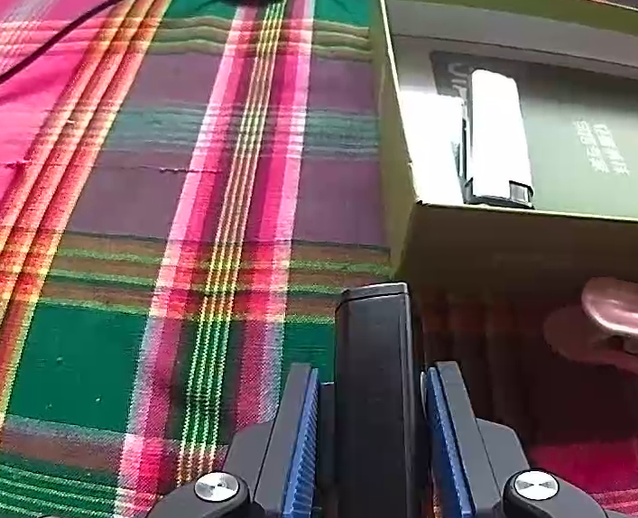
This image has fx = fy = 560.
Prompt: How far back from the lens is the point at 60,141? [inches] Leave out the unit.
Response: 7.7

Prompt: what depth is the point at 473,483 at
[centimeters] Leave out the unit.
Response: 7.8

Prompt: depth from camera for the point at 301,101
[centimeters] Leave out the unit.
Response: 21.4

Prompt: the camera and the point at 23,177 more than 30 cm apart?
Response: no

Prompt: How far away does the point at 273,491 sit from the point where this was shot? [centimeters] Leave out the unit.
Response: 8.1

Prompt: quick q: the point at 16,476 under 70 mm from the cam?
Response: no

